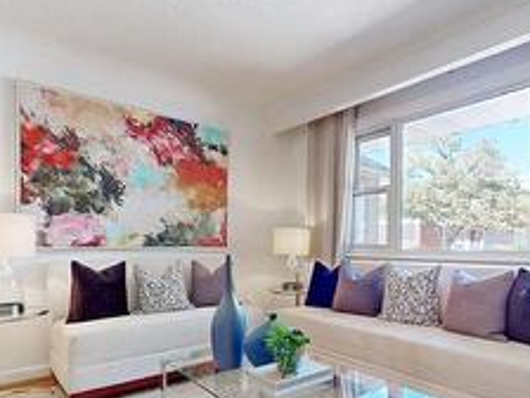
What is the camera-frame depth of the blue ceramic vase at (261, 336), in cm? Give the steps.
Edges: (268, 314), (265, 365)
Real size across the view ≈ 23.2 cm
Size in pixels = √((268 - 265)² + (365 - 314)²) = 51 px
Focal length ≈ 430 px
Distance = focal length × real size / size in pixels = 430 × 23.2 / 51 = 195.6 cm
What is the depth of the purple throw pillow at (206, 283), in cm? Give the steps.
Edges: (198, 260), (198, 307)
Real size across the view ≈ 36.1 cm
Size in pixels = 307 - 260 = 47 px
Distance = focal length × real size / size in pixels = 430 × 36.1 / 47 = 330.3 cm
